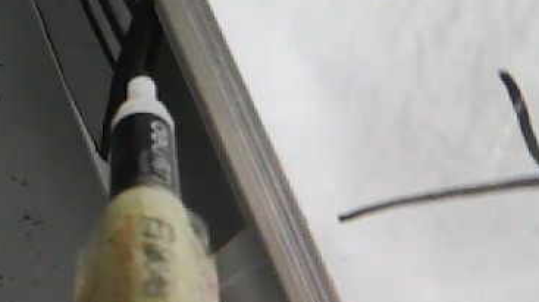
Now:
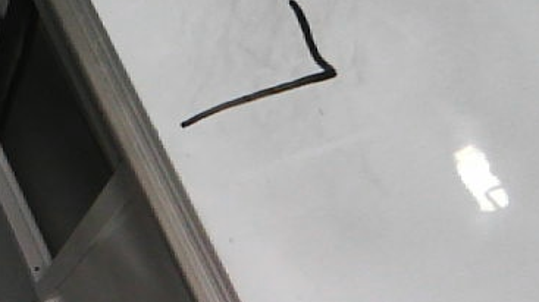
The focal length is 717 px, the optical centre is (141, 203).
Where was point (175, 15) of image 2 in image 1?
[336, 77]
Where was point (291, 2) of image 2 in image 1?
[502, 74]
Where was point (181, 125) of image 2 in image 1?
[339, 218]
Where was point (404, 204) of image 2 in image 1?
out of view
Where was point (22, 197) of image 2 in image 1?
hidden
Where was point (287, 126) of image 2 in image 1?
[486, 240]
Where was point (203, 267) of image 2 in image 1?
out of view
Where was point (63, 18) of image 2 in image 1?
[192, 70]
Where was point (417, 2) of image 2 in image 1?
out of view
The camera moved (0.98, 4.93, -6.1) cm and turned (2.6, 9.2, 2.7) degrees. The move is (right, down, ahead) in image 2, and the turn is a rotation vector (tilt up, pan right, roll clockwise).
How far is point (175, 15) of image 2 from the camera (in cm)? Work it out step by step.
Same point in image 1: (336, 77)
Lens distortion: small
Without the rotation = (336, 77) rotated by (-2.6, -9.2, -2.7) degrees = (211, 107)
Shift in y = 107 - 15 = 92 px
Pixels from centre = 107 - 203 = -96 px
Depth = (focal length * move down - pixels from centre * move ahead) / shift = (717 * 4.93 - (-96) * (-6.1)) / 92 = (3534.81 - 585.6) / 92 = 2949.21 / 92 = 32.1 cm
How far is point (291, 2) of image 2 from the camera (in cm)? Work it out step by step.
Same point in image 1: (502, 74)
Lens distortion: small
Without the rotation = (502, 74) rotated by (-2.6, -9.2, -2.7) degrees = (360, 101)
Shift in y = 101 - 2 = 99 px
Pixels from centre = 101 - 203 = -102 px
Depth = (focal length * move down - pixels from centre * move ahead) / shift = (717 * 4.93 - (-102) * (-6.1)) / 99 = (3534.81 - 622.2) / 99 = 2912.61 / 99 = 29.4 cm
